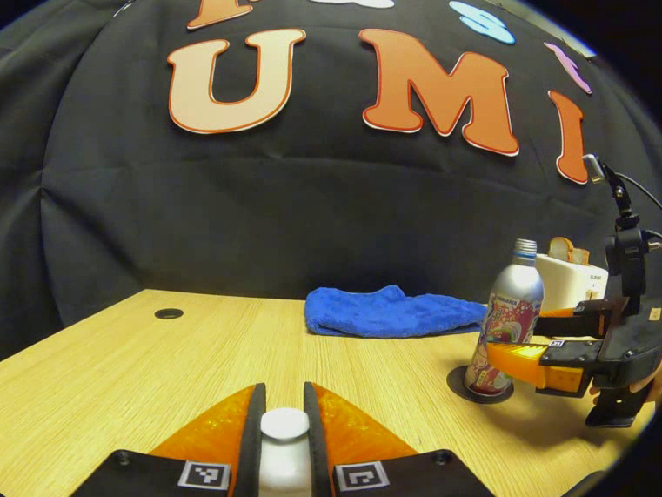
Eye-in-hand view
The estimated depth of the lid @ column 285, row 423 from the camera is 95 mm.
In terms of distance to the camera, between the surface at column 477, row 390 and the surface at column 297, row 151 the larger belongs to the surface at column 297, row 151.
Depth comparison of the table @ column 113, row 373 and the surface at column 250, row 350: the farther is the surface at column 250, row 350.
